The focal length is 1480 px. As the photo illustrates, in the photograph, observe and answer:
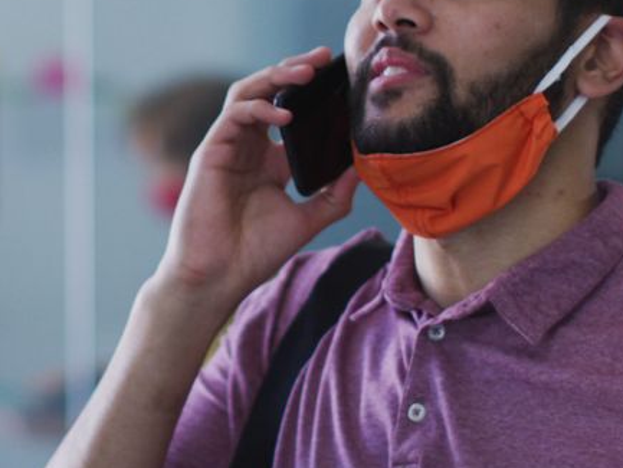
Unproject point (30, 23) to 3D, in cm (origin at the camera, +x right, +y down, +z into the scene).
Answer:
(-66, -50, 344)

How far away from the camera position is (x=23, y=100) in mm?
3453

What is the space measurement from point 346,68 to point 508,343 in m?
0.37

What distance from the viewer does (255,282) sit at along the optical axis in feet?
5.13

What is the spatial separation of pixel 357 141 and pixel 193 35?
1.98 m

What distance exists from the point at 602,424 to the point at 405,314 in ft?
0.86

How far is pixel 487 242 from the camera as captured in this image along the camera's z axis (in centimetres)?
154

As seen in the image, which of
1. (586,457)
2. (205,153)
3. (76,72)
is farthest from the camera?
(76,72)

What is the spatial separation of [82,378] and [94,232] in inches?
13.8

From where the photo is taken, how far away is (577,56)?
1561 mm

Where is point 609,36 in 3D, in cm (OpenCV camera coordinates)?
(31, -21, 159)

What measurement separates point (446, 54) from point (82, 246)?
208 cm

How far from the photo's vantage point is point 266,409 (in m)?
1.52

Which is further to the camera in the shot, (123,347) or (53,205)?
(53,205)

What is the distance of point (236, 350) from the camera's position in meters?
1.60

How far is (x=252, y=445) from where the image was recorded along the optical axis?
1.51m

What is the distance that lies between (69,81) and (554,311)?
2.25m

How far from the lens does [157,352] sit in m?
1.51

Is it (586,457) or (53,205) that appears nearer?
(586,457)

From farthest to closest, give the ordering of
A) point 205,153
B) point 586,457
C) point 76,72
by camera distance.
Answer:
point 76,72 > point 205,153 > point 586,457

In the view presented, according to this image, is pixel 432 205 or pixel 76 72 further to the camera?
pixel 76 72

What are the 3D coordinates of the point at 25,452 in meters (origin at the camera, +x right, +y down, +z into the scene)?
(-0.68, 0.52, 3.47)

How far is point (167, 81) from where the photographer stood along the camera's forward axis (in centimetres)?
346
